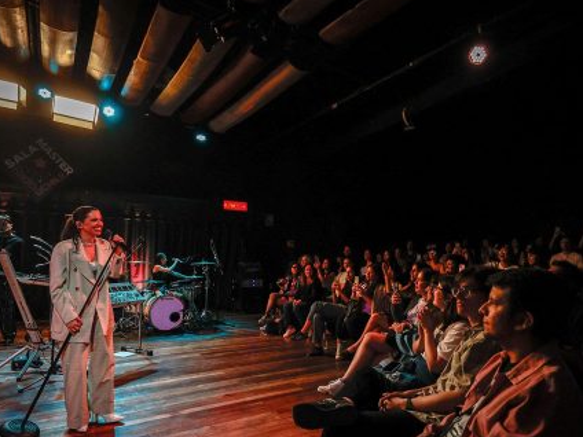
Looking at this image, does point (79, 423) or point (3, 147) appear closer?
point (79, 423)

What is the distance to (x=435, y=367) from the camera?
8.65 ft

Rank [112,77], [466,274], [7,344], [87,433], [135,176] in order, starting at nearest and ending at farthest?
[466,274] → [87,433] → [7,344] → [112,77] → [135,176]

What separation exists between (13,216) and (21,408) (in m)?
5.72

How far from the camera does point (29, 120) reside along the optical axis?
774cm

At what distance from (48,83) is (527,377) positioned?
8.48 metres

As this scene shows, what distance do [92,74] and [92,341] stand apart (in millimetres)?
5615

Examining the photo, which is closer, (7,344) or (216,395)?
(216,395)

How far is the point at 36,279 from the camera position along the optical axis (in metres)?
4.87

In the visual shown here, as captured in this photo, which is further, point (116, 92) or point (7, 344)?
point (116, 92)

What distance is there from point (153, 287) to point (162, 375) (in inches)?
115

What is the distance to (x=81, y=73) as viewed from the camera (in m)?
7.23

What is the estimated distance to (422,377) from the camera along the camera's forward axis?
105 inches

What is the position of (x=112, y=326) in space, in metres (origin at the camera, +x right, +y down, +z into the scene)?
(-1.47, 0.90, 3.16)

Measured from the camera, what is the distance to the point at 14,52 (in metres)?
6.33

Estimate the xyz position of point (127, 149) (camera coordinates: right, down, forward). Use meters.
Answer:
(-3.61, -1.51, 8.69)

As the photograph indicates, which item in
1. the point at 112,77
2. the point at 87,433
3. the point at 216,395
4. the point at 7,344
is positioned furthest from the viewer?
the point at 112,77

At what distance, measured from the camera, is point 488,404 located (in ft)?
3.94

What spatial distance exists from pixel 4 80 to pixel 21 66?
42 cm

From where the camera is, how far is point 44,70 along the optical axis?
7045 millimetres

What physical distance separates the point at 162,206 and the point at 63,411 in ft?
21.2

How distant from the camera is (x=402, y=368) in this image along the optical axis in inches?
117

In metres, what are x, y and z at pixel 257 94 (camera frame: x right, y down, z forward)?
(-0.57, -2.14, 6.82)
